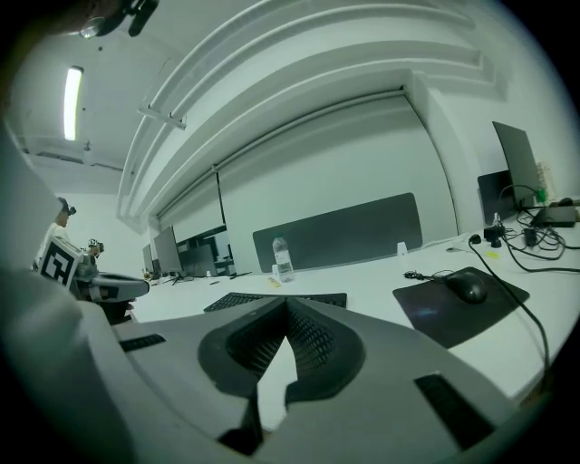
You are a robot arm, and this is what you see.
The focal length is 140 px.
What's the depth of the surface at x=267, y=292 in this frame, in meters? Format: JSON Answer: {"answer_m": 0.501}
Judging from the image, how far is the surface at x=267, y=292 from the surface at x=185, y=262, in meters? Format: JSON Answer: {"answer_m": 1.044}
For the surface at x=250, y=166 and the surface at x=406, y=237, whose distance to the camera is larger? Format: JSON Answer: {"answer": "surface at x=250, y=166"}
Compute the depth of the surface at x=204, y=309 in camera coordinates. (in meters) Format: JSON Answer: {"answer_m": 0.393}
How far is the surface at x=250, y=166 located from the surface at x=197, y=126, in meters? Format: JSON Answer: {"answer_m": 0.639}
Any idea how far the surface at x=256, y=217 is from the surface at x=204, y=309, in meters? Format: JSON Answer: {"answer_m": 0.775}
